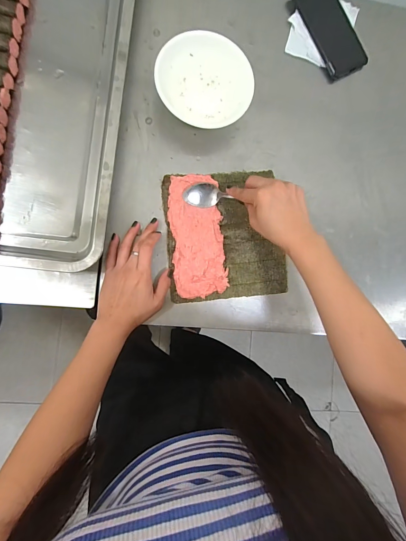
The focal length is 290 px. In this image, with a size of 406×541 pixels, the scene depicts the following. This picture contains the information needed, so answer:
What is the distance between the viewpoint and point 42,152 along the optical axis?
1.405ft

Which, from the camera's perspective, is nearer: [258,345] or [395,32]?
[395,32]

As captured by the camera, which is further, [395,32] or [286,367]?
[286,367]

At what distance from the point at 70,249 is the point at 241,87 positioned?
363 mm

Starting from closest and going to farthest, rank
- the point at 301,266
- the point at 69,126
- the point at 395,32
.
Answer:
the point at 301,266
the point at 69,126
the point at 395,32

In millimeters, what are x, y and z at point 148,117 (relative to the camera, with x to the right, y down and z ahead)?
(-85, -240, 454)

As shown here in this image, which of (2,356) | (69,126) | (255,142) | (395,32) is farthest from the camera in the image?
(2,356)

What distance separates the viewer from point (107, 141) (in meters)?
0.396

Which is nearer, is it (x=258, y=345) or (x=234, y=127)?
(x=234, y=127)

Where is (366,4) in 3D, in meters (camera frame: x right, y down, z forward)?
(0.288, -0.470, 0.511)

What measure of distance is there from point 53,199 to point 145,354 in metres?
0.366

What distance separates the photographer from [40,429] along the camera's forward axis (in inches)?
11.81

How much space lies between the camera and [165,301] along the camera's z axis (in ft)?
1.465

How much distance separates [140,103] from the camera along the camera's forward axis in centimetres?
45.4

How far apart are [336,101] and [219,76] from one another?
21.4 cm

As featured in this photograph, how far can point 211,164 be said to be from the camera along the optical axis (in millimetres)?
467

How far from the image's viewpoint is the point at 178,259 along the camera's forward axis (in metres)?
0.443

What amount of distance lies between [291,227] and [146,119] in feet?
0.934

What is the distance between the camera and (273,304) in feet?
1.550

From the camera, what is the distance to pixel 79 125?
1.432 feet

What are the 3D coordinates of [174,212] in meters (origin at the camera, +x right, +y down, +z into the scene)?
(-0.044, -0.090, 0.448)

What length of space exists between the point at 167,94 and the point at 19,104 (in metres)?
0.221

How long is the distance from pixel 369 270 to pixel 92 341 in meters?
0.454
